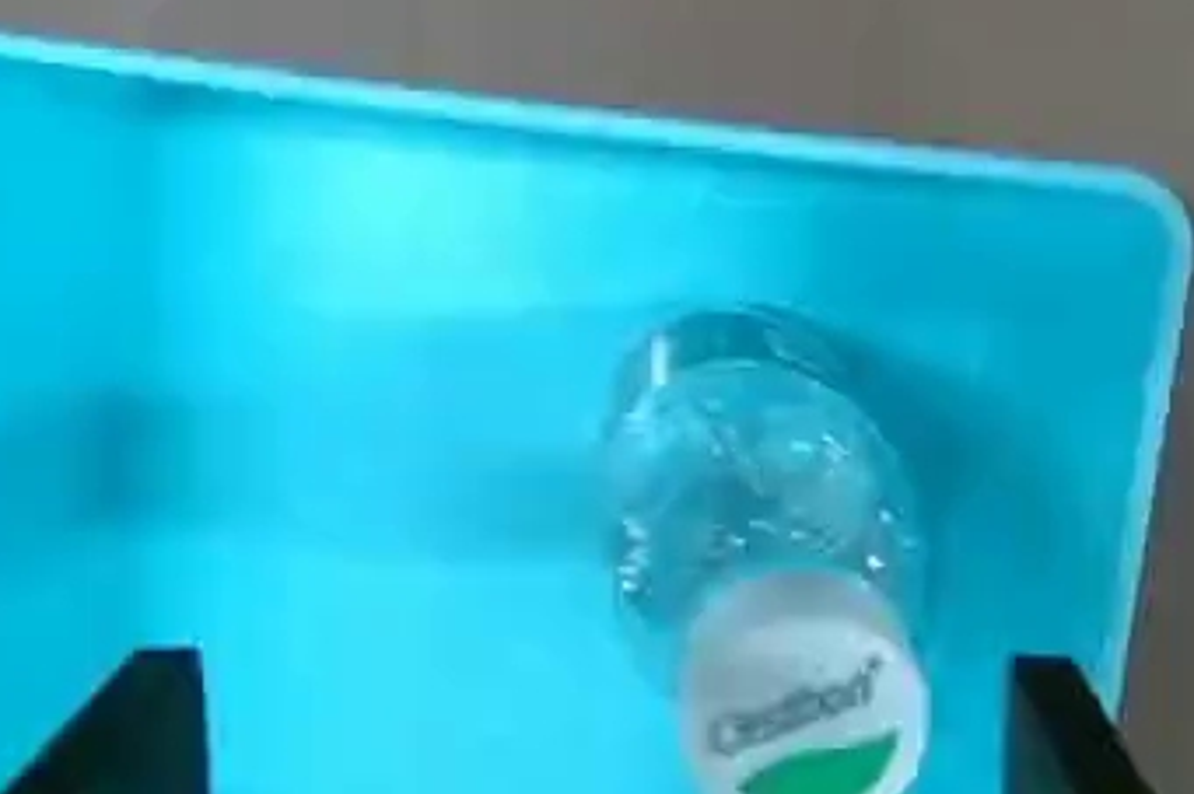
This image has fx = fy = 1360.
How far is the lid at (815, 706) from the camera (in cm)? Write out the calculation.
True size ≈ 3.1 cm
Opposite edges: (684, 706), (926, 706)
Size in pixels = 926 - 684 = 242 px
Distance = focal length × true size / size in pixels = 1360 × 3.1 / 242 = 17.4 cm
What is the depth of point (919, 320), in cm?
34.3
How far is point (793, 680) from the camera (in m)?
0.172
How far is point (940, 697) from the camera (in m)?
0.346
